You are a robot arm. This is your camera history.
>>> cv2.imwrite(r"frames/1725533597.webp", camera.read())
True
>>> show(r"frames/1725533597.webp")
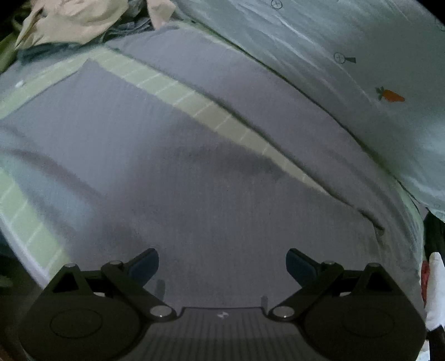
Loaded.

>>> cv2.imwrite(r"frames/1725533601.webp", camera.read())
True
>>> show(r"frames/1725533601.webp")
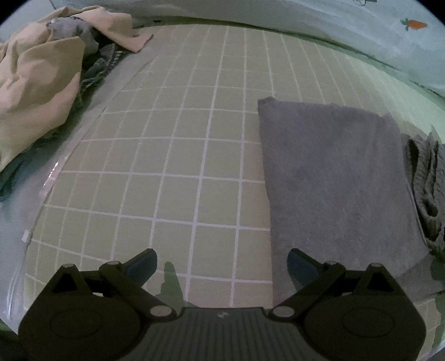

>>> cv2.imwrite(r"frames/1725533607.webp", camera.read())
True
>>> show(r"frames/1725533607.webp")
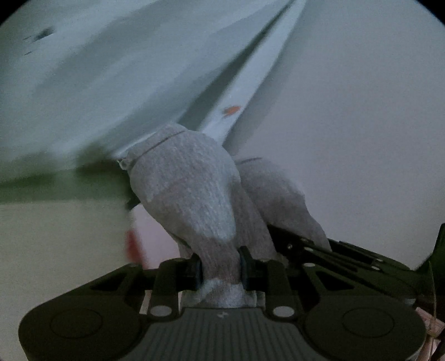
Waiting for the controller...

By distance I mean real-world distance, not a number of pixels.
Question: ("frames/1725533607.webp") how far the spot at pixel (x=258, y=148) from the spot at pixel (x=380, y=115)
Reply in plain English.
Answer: 0.321 meters or so.

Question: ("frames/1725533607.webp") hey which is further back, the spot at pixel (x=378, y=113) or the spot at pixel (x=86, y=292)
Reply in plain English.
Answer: It's the spot at pixel (x=378, y=113).

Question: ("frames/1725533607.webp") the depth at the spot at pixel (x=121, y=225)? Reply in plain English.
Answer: Roughly 0.424 meters from the viewpoint.

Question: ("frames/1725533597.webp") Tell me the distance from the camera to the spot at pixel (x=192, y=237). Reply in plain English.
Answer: 0.212 meters.

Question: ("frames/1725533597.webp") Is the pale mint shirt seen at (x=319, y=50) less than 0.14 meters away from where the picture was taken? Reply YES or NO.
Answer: NO.

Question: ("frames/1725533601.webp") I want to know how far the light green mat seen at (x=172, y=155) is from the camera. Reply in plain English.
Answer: The light green mat seen at (x=172, y=155) sits about 0.210 meters away.

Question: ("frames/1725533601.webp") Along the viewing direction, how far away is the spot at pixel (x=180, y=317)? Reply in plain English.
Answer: About 0.056 meters from the camera.

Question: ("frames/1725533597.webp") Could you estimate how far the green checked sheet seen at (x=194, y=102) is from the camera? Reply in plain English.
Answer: 0.301 meters or so.

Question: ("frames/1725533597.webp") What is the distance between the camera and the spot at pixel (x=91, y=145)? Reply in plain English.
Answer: About 0.210 meters from the camera.

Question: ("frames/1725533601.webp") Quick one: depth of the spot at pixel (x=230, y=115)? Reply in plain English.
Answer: Approximately 0.232 meters.

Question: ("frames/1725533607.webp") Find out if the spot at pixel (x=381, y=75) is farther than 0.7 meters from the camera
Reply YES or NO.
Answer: NO.

